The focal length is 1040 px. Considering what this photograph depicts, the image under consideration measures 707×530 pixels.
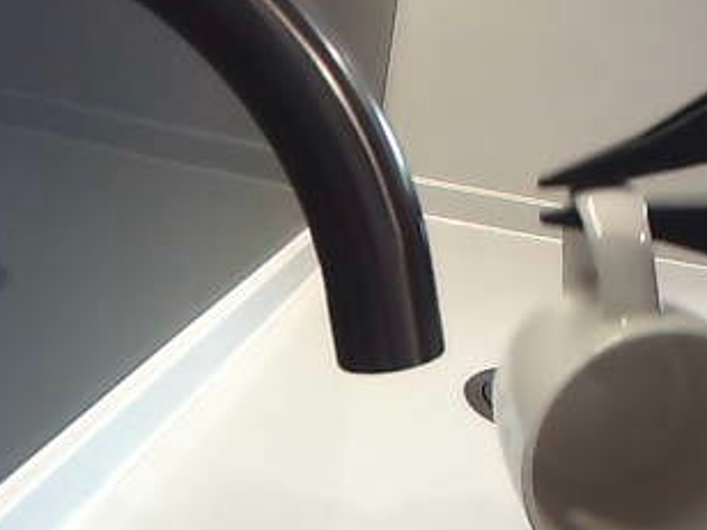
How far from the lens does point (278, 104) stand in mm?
207

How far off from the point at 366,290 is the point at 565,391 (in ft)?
0.39

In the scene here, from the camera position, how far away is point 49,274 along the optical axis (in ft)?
2.12

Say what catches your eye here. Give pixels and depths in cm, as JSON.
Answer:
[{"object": "mug", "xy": [650, 450], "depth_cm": 32.6}, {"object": "faucet spout", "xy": [244, 26], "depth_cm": 20.5}]

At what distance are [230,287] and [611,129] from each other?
63.5 cm

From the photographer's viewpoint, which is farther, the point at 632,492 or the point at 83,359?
the point at 83,359

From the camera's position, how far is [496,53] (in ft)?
4.50

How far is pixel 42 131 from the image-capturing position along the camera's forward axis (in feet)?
2.00

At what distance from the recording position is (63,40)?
0.61 meters

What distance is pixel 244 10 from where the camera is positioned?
204 mm

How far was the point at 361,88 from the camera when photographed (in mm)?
209

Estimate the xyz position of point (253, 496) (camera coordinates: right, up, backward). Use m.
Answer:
(-0.069, -0.163, -0.745)

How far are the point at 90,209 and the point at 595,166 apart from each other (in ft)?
1.40

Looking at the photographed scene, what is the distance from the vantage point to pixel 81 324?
693mm

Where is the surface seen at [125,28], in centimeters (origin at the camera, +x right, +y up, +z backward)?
(-14.0, 14.7, -68.6)

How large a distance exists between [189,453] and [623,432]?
527mm

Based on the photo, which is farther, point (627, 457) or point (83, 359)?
point (83, 359)
